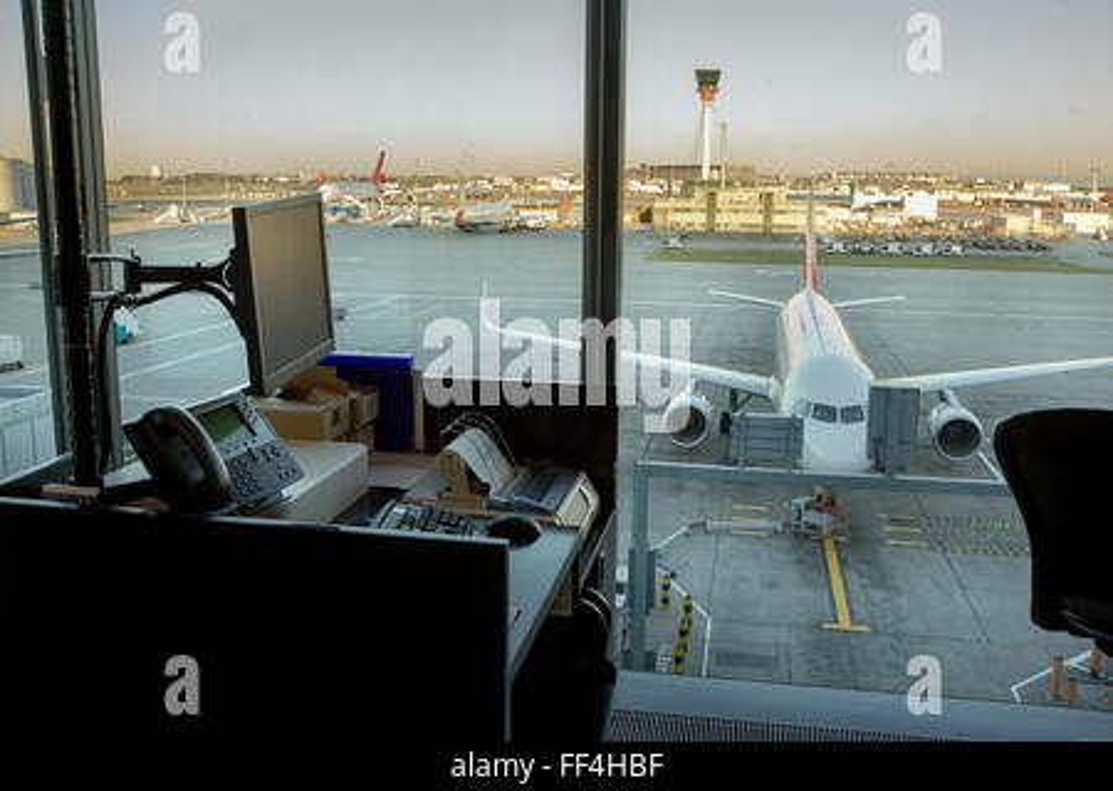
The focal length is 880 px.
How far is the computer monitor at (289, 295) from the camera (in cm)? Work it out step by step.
Edges: (256, 202), (273, 395)
Physical size parallel to the image plane: about 32.9 cm
Apparent size = sqrt((273 - 256)^2 + (395 - 202)^2) = 194 px
Distance from the camera = focal length * physical size / apparent size = 880 * 32.9 / 194 = 149.2 cm
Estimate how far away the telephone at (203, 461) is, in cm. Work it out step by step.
Edges: (137, 456), (295, 456)
Physical size parallel to the image plane: about 22.0 cm
Apparent size = 295 - 137 = 158 px
Distance from the camera = focal length * physical size / apparent size = 880 * 22.0 / 158 = 122.5 cm
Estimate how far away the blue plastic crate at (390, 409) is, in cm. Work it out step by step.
Edges: (378, 353), (378, 450)
Physical size parallel to the image plane: about 23.6 cm
Apparent size = 450 - 353 = 97 px
Distance from the camera = focal length * physical size / apparent size = 880 * 23.6 / 97 = 214.1 cm
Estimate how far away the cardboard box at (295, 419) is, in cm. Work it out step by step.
Edges: (254, 405), (348, 405)
Physical size parallel to the image plane: about 20.2 cm
Apparent size = 348 - 254 = 94 px
Distance from the camera = focal length * physical size / apparent size = 880 * 20.2 / 94 = 189.1 cm
